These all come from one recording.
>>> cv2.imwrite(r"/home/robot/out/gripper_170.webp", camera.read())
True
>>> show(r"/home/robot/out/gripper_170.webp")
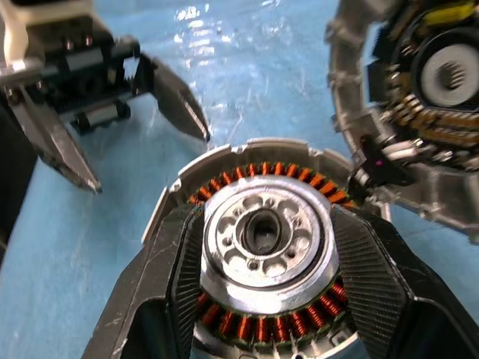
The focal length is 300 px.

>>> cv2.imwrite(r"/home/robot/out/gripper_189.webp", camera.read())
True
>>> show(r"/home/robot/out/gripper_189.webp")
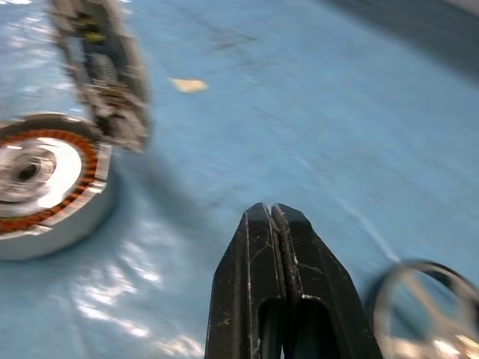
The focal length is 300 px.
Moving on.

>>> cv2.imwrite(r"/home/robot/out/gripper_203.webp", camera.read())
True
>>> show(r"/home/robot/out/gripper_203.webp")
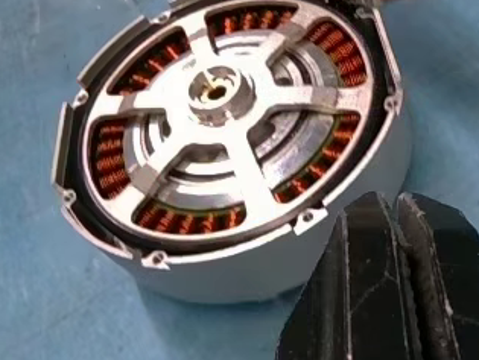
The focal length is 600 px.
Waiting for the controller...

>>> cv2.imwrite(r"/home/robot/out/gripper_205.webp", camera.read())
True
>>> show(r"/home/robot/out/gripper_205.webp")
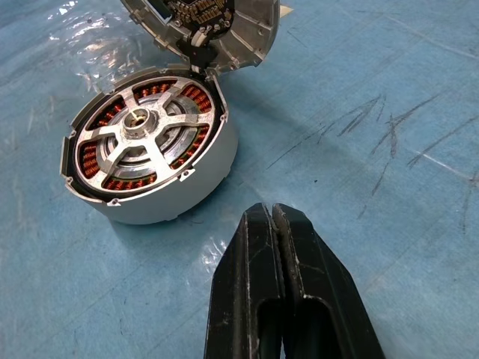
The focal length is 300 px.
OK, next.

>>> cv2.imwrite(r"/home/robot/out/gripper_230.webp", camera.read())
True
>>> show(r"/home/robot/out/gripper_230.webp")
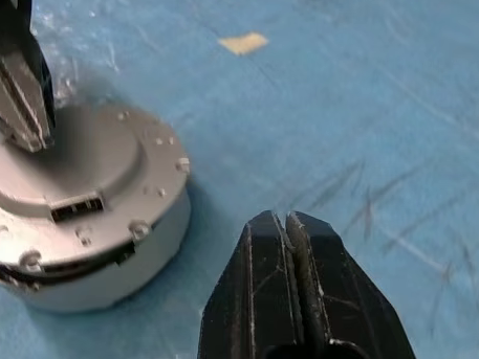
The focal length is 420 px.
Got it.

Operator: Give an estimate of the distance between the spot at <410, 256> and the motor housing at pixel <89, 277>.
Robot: 12.8 centimeters
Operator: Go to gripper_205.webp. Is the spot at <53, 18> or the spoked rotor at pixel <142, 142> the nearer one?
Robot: the spoked rotor at pixel <142, 142>
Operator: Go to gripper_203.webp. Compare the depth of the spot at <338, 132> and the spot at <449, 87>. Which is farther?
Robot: the spot at <449, 87>
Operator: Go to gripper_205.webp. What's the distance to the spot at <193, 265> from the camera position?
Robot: 14.0 centimeters
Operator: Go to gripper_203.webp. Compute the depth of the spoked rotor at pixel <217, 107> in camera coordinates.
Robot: 14.8 centimeters
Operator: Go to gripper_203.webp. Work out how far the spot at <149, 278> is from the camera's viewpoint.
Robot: 14.3 centimeters
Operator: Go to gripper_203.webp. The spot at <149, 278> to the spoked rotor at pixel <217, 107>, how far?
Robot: 4.4 centimeters
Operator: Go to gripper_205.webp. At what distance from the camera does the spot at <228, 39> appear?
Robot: 14.2 centimeters
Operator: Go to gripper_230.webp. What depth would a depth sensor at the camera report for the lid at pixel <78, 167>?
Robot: 14.7 centimeters
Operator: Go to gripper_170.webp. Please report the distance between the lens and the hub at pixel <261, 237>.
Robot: 11.6 centimeters
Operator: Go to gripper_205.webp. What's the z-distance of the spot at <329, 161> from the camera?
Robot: 15.1 centimeters
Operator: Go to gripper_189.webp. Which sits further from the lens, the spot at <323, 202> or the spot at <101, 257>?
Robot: the spot at <323, 202>
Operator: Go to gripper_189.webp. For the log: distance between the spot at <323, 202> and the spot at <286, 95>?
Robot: 12.6 centimeters
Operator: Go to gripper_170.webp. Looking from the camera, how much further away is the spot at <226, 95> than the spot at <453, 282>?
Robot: 10.4 centimeters
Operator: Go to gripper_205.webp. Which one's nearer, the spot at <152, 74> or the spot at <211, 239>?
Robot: the spot at <211, 239>
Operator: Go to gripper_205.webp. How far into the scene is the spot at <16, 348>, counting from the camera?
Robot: 13.8 centimeters
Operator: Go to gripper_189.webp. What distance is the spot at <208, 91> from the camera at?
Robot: 27.6 centimeters
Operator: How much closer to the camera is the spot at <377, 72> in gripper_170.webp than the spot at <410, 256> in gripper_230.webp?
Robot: 7.4 centimeters
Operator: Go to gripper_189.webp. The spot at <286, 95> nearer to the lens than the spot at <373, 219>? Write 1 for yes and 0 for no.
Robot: 0
